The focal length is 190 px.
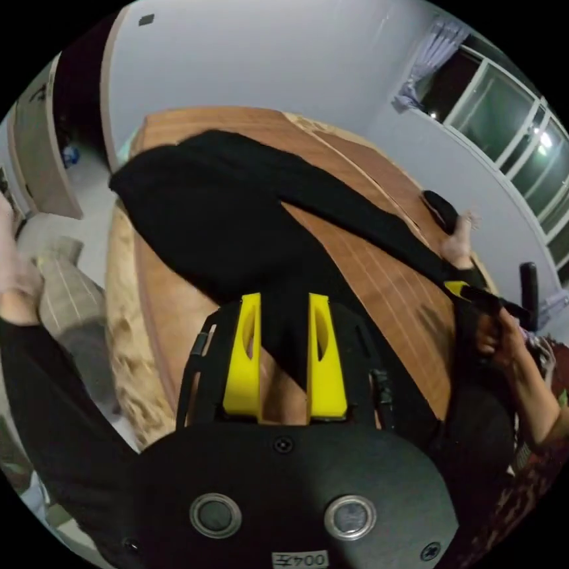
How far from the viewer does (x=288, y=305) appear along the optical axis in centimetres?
28.3

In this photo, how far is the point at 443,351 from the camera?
36.0 centimetres

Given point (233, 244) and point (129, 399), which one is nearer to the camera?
point (129, 399)

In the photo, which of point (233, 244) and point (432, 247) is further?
point (432, 247)

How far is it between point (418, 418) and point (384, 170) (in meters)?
1.218

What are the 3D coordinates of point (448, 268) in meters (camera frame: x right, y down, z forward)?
(0.606, -0.070, 0.531)

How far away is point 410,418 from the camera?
246 millimetres

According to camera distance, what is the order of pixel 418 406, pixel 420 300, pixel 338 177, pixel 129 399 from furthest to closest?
pixel 338 177 → pixel 420 300 → pixel 418 406 → pixel 129 399

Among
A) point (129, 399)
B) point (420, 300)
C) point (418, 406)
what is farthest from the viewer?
point (420, 300)

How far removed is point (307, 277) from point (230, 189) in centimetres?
25.2

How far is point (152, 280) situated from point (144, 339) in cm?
9.0

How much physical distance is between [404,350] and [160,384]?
1.397ft

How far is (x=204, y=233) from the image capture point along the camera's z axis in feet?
0.967

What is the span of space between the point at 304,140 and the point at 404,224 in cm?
60.4

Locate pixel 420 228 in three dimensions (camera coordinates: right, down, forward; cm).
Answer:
(57.4, -25.0, 65.2)

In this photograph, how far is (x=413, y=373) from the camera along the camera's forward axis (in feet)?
0.984

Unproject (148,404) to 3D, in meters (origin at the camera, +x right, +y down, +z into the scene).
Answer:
(-0.171, 0.146, 0.164)

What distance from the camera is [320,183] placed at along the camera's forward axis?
49.1 cm

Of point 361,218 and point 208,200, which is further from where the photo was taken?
point 361,218

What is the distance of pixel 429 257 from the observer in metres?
0.514

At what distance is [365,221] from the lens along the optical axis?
0.464 meters

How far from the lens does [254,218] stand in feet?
1.136

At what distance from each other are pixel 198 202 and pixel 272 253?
0.182 m
